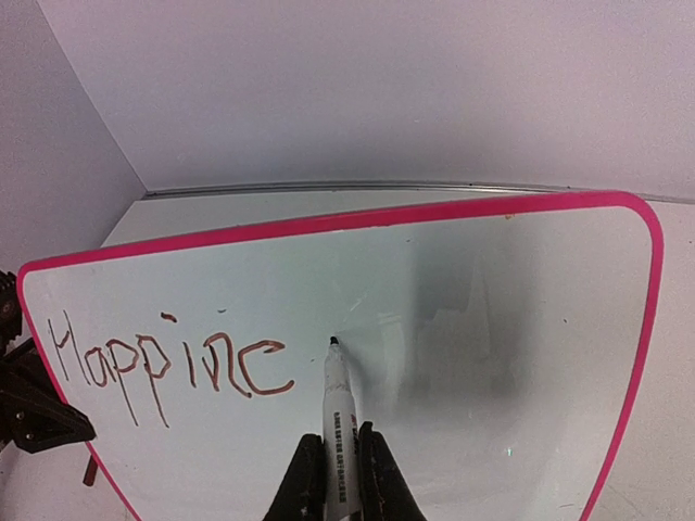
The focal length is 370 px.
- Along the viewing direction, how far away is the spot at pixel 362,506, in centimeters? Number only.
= 7
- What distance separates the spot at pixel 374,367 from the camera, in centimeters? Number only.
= 15
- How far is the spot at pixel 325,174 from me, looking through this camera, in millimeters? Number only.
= 621
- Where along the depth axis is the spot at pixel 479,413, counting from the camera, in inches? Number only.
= 6
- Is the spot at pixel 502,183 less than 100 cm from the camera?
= yes
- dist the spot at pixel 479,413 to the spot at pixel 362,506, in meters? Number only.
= 0.10
